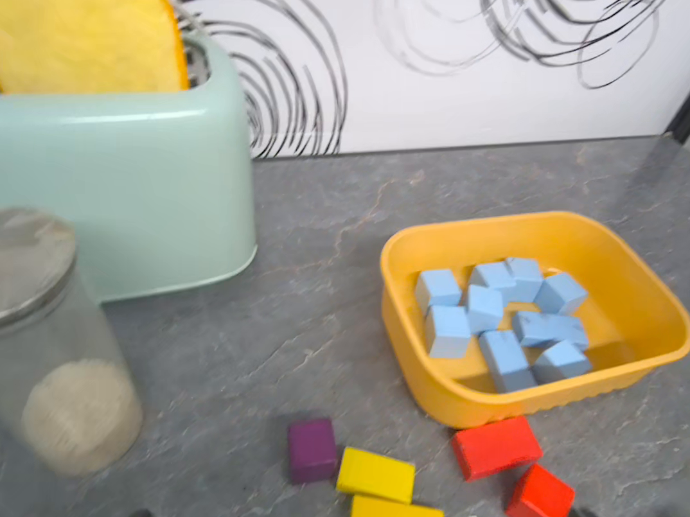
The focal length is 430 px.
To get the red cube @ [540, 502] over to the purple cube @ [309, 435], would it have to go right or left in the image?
left
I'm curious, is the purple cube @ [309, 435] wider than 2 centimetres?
yep
